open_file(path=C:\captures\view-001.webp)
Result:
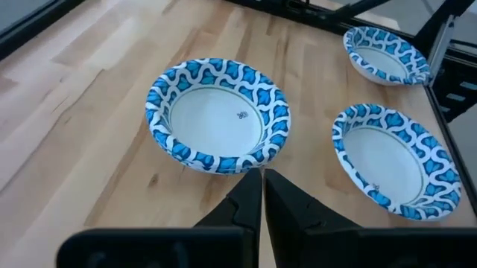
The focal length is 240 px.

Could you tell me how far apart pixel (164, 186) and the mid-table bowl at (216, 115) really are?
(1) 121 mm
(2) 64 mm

1

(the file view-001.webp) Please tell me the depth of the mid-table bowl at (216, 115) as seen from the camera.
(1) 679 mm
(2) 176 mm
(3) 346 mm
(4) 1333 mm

3

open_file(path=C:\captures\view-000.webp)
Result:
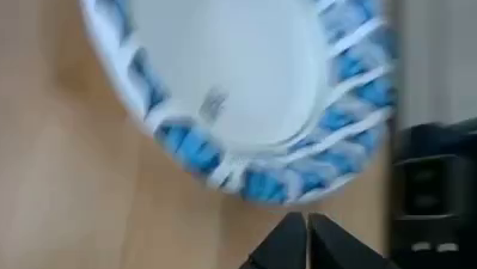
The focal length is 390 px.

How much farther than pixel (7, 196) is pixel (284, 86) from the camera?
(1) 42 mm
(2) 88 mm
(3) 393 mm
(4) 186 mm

2

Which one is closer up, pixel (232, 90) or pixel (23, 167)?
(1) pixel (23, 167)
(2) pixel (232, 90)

1

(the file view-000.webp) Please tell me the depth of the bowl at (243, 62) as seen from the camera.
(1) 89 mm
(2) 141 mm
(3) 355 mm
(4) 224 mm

4

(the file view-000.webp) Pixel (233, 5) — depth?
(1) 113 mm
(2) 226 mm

2

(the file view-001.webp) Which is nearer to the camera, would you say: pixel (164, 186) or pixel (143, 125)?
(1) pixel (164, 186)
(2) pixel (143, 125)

1

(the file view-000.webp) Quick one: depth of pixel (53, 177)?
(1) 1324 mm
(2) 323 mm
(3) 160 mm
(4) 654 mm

3

